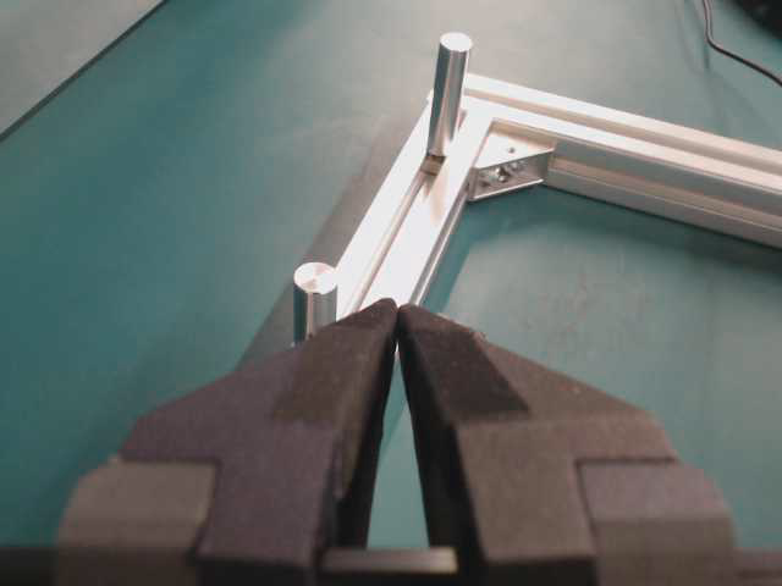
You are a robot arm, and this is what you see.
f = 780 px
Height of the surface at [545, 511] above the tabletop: 6.9 in
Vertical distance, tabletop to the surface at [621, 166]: 0.8 in
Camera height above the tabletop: 9.0 in
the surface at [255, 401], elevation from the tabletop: 6.5 in
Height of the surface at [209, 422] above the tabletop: 6.6 in
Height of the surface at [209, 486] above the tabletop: 6.8 in
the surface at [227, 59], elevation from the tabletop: 0.0 in
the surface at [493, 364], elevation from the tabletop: 6.4 in
